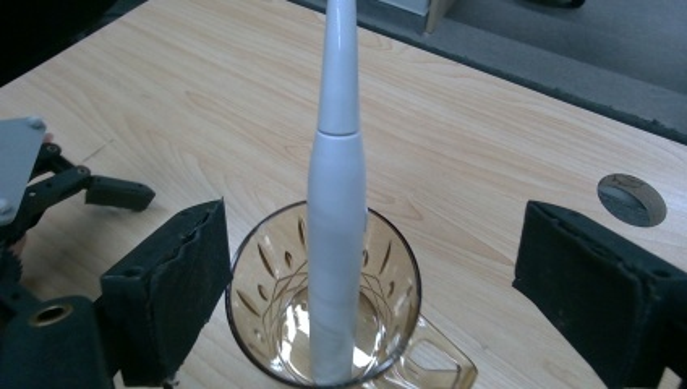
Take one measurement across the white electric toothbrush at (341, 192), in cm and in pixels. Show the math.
Actual span ≈ 2.1 cm
Endpoints: (308, 192), (365, 192)
Span in pixels = 365 − 308 = 57 px
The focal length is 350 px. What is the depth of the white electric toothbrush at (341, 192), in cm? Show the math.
Distance from the camera = focal length × actual span / span in pixels = 350 × 2.1 / 57 = 12.9 cm
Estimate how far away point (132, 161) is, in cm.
29.8
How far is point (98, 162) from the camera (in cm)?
29.6
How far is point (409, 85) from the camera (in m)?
0.347
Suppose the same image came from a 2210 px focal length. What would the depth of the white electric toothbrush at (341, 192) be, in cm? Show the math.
Distance from the camera = focal length × actual span / span in pixels = 2210 × 2.1 / 57 = 81.4 cm
